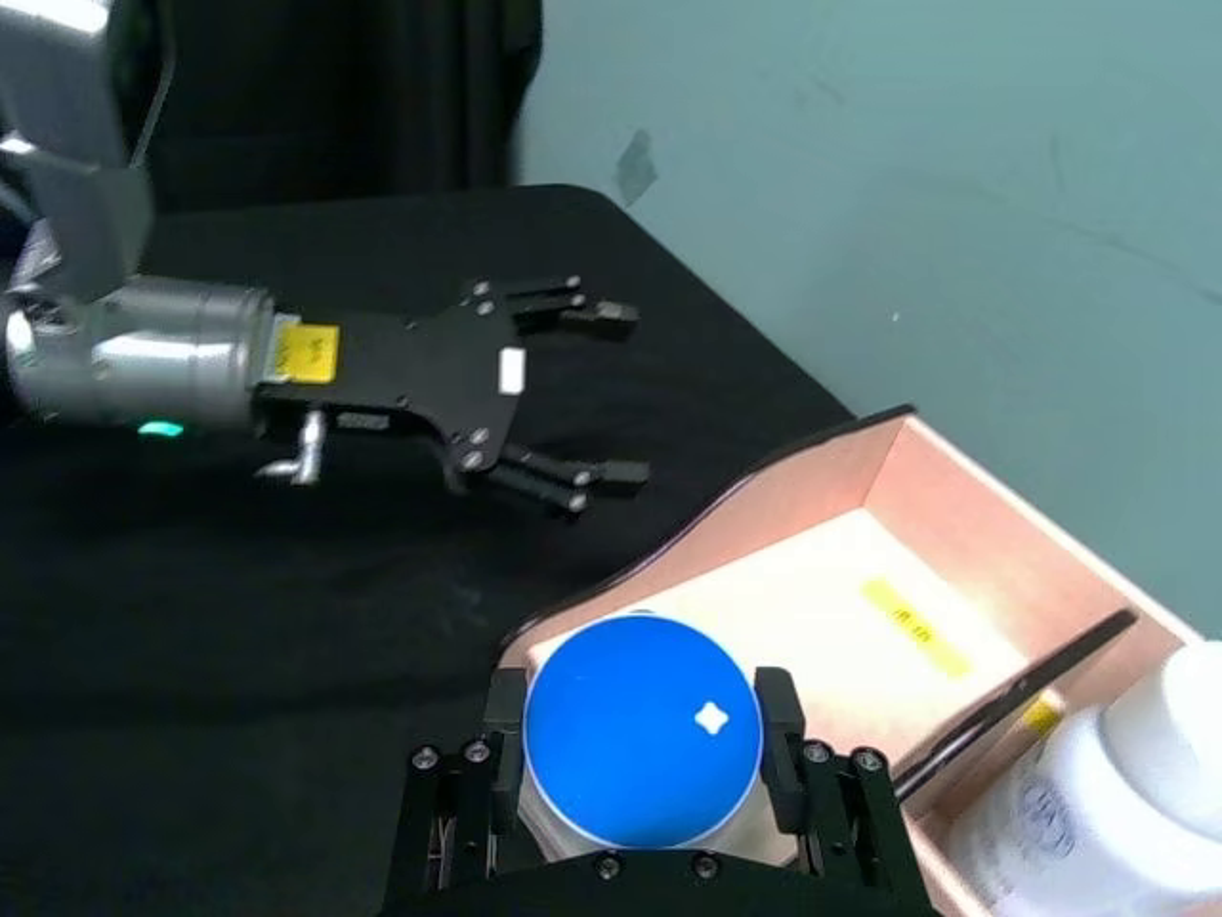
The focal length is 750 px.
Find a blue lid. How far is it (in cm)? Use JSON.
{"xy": [642, 730], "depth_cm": 14.6}
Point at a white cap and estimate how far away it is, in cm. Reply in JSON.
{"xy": [1165, 725], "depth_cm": 15.5}
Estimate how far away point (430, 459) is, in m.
0.46
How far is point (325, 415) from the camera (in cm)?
28.4
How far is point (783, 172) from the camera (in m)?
0.56
